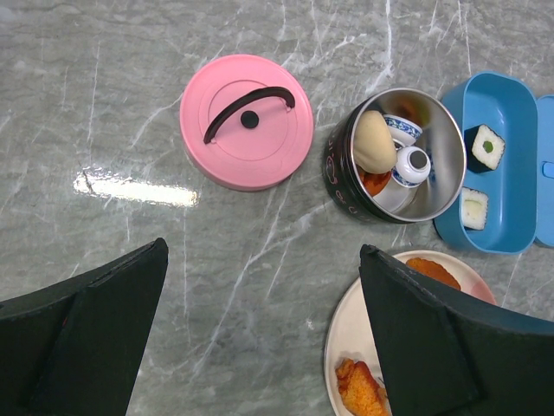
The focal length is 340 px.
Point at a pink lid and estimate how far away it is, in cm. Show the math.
Location: (258, 140)
Endpoints: (247, 55), (247, 190)
Size in the image = 190 - 55 = 135 px
Actual size ≈ 12.3 cm
Depth = focal length · actual size / size in the image = 340 · 12.3 / 135 = 31.0 cm
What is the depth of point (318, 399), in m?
0.32
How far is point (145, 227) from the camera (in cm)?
29.0
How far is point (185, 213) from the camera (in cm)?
30.0
